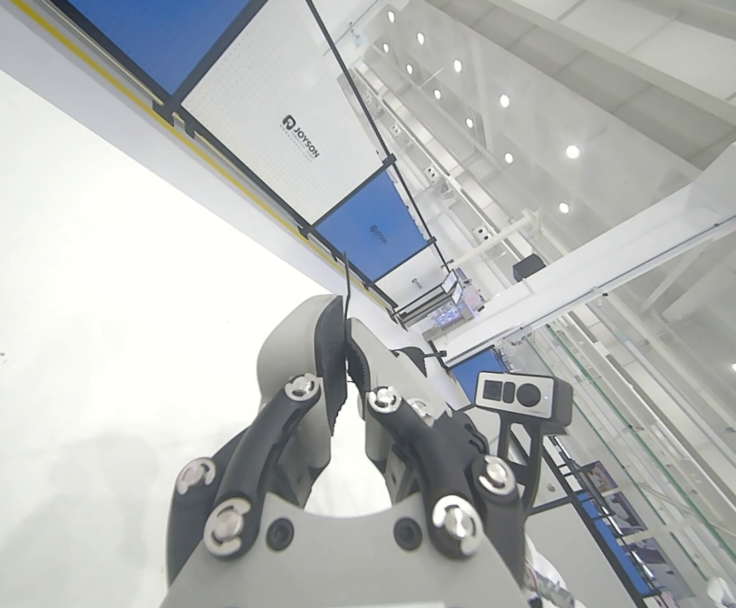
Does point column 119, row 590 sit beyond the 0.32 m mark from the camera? no
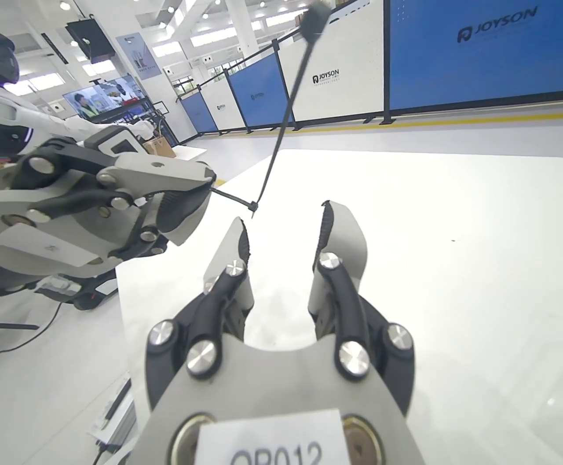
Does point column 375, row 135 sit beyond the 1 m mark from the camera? yes
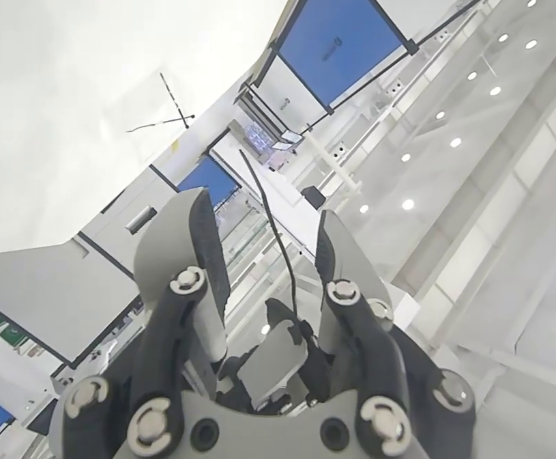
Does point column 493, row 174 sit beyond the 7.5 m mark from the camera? no
